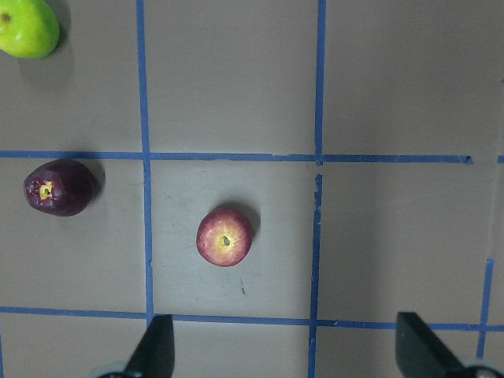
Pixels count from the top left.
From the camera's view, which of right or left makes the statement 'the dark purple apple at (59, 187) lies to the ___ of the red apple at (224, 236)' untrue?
Right.
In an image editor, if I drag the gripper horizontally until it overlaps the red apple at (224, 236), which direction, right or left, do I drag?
Left.
